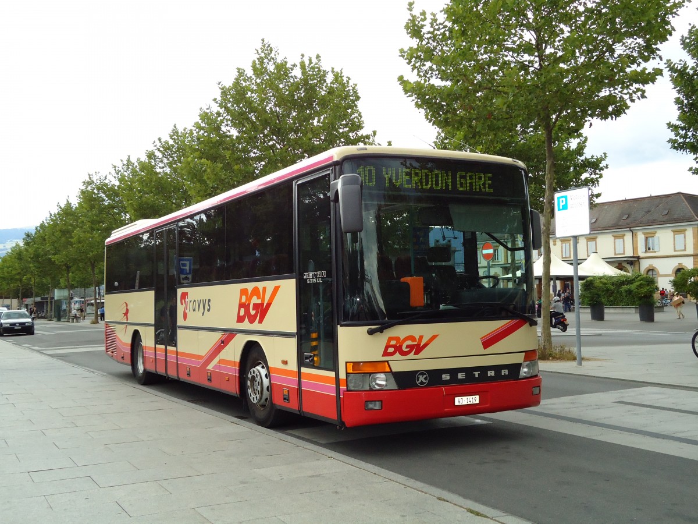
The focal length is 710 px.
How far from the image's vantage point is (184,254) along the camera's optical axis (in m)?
12.2

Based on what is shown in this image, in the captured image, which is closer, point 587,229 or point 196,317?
point 196,317

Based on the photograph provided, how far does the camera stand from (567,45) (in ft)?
50.5

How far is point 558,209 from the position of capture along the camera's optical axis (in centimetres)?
1628

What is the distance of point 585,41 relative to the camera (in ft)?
50.7

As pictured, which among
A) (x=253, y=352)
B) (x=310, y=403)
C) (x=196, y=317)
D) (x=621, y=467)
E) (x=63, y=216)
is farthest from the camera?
(x=63, y=216)

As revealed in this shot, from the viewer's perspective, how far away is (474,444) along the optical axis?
7.88m

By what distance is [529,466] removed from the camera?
22.2ft

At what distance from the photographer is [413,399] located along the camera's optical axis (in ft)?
23.6

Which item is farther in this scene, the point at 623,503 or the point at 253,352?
the point at 253,352

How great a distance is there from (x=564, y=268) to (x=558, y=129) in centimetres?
2457

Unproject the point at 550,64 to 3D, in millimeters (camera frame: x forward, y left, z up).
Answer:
(15867, -4500, 4409)

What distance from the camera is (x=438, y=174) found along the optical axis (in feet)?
25.1

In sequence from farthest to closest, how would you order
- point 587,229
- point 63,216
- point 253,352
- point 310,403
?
point 63,216, point 587,229, point 253,352, point 310,403

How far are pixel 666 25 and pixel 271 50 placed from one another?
16.5 meters

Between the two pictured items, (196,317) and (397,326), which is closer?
(397,326)

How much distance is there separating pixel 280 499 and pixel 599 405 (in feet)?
20.7

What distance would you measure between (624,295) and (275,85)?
27.0m

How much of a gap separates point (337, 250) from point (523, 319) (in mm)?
2232

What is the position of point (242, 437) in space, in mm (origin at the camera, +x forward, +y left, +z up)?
(8195, 1224, -2022)

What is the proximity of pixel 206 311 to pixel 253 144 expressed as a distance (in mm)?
16366

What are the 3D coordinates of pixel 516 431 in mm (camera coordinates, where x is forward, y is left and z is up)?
(8594, -2029, -2043)

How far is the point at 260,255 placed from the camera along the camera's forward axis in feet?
30.0
